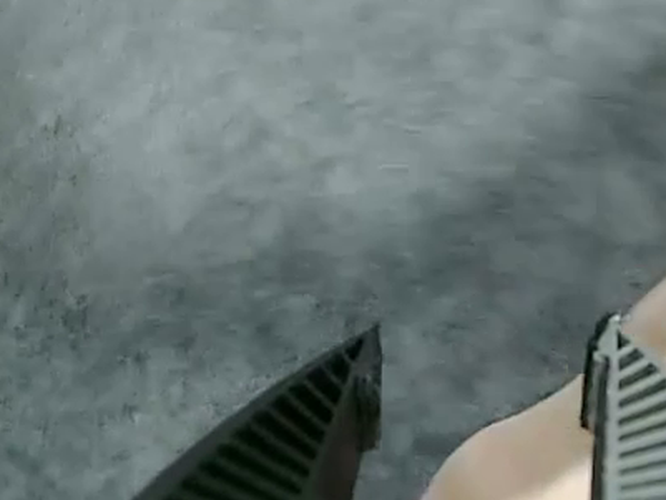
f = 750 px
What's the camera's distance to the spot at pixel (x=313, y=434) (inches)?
4
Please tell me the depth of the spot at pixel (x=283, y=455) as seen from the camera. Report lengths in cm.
10
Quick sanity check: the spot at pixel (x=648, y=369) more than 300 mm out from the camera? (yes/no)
No
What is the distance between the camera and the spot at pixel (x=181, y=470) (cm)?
10
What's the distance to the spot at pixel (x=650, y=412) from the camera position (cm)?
10
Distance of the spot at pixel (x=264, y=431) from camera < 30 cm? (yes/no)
Yes
